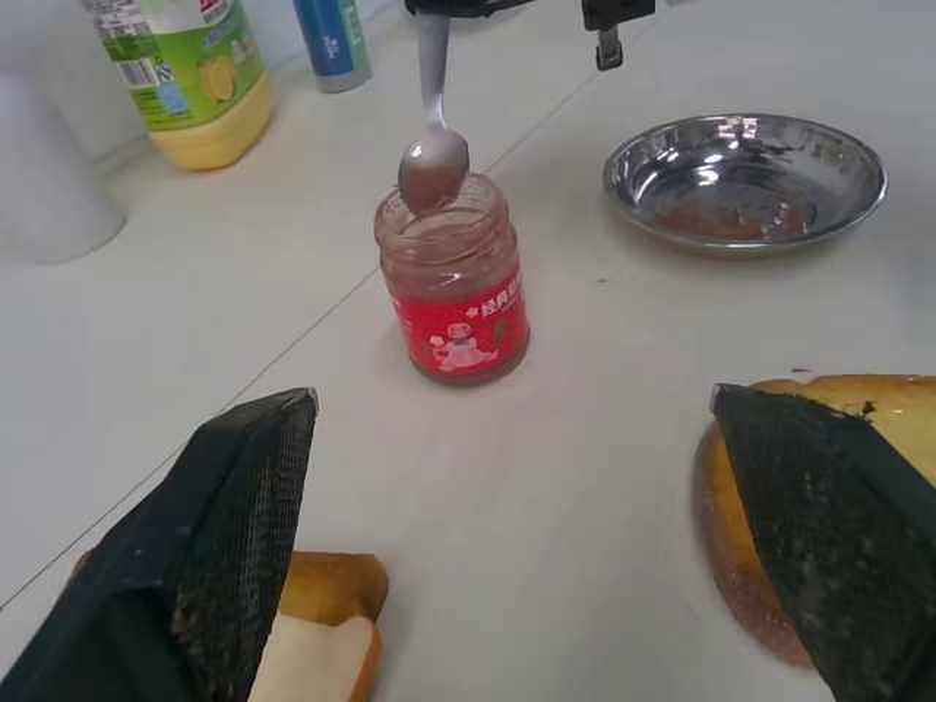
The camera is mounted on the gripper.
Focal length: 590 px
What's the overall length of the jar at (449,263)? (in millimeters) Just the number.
79
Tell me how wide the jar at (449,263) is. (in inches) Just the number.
2.1
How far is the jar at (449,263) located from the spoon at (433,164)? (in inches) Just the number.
1.5
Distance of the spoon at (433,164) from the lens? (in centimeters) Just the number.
22.2
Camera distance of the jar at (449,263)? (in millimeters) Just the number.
222
